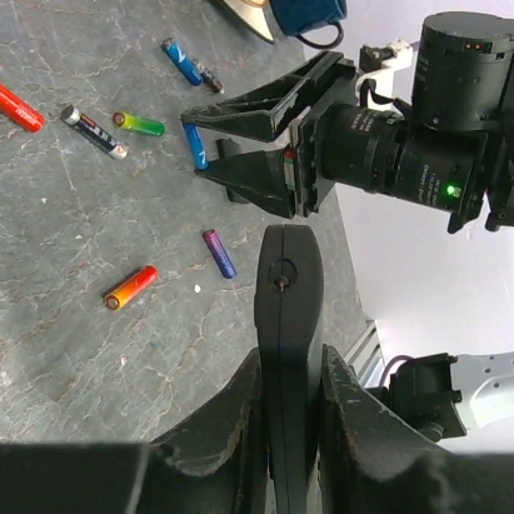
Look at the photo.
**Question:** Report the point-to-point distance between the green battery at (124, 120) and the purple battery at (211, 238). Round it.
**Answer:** 11 cm.

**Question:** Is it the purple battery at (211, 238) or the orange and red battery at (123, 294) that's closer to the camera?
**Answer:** The orange and red battery.

